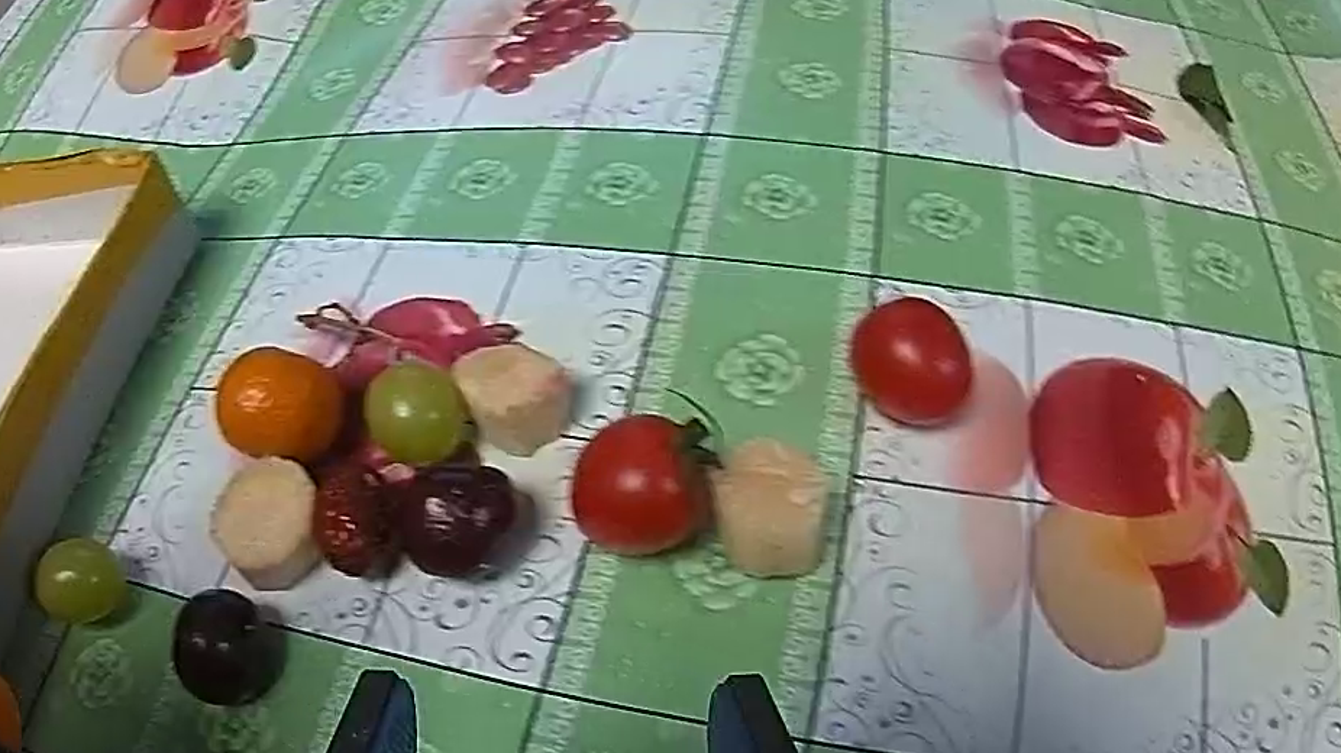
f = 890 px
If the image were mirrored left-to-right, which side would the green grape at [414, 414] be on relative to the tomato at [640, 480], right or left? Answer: Right
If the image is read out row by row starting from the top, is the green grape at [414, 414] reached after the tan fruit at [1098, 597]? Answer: No
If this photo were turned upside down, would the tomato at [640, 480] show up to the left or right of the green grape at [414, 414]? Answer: Left
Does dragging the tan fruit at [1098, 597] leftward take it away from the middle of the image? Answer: No
